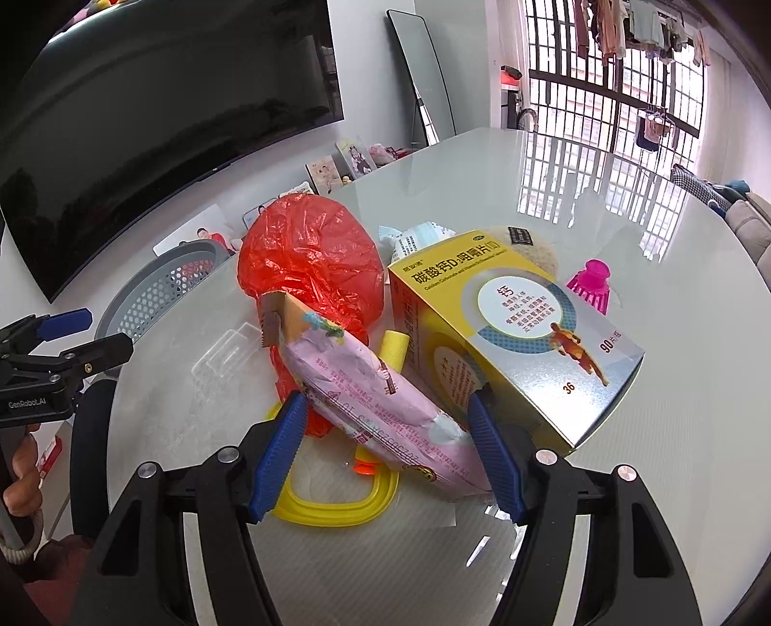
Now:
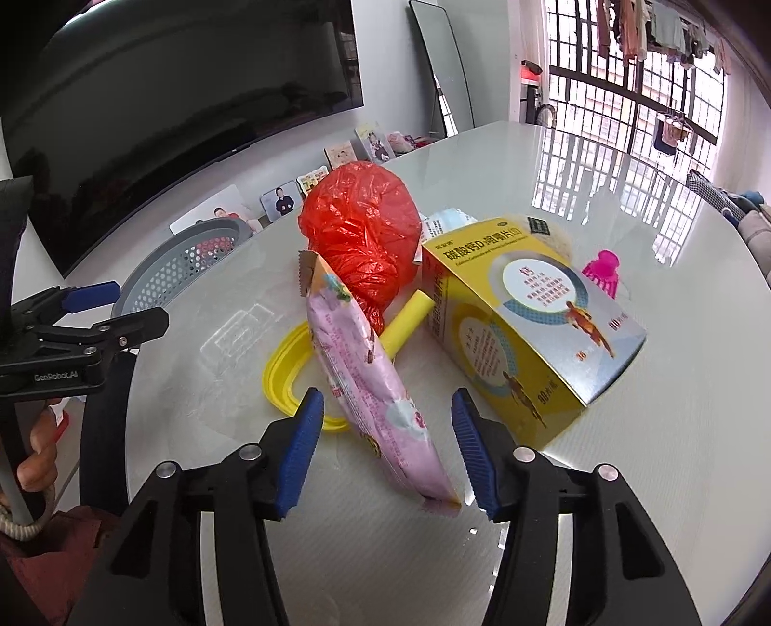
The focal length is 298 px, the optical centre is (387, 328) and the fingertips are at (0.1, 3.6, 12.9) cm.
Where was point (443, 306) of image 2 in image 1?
[415, 334]
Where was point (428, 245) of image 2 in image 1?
[395, 268]
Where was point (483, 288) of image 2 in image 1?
[455, 315]
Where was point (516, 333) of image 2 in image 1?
[493, 366]
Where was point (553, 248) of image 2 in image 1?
[536, 260]
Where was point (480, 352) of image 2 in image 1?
[456, 383]
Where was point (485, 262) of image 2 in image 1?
[457, 284]
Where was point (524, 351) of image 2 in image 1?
[502, 385]
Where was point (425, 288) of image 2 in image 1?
[395, 315]
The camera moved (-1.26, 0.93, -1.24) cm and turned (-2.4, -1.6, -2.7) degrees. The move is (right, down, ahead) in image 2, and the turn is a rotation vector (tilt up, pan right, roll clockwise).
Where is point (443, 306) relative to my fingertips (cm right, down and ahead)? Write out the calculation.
Match in image 1: (415, 334)
Lens distortion: small
Corrected for the turn = (415, 334) rotated by (2.4, 1.6, 2.7) degrees = (423, 323)
Parallax in x = 423 - 443 = -20 px
Pixels from centre = 423 - 387 = 36 px
Depth = (focal length * move right - pixels from centre * move ahead) / parallax = (298 * (-1.26) - 36 * (-1.24)) / (-20) = (-375.48 - (-44.64)) / (-20) = -330.84 / (-20) = 16.5 cm
Right of the camera = (x - centre x) * depth / focal length = (443 - 387) * 16.5 / 298 = 3.1 cm
Down from the camera = (y - centre y) * depth / focal length = (306 - 328) * 16.5 / 298 = -1.2 cm
Offset = (right, down, depth) - fingertips = (3.1, -1.2, 16.5) - (0.1, 3.6, 12.9) = (3.0, -4.8, 3.6) cm
Is that point where the fingertips would close? no
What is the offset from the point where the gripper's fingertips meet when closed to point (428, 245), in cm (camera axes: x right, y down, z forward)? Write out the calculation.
Match in image 1: (395, 268)
Lens distortion: too large to triangulate
Depth by eye ≈ 15.4 cm
Right of the camera = (x - centre x) * depth / focal length = (428 - 387) * 15.4 / 298 = 2.1 cm
Down from the camera = (y - centre y) * depth / focal length = (245 - 328) * 15.4 / 298 = -4.3 cm
Offset = (right, down, depth) - fingertips = (2.1, -4.3, 15.4) - (0.1, 3.6, 12.9) = (2.0, -7.9, 2.5) cm
Is that point where the fingertips would close? no
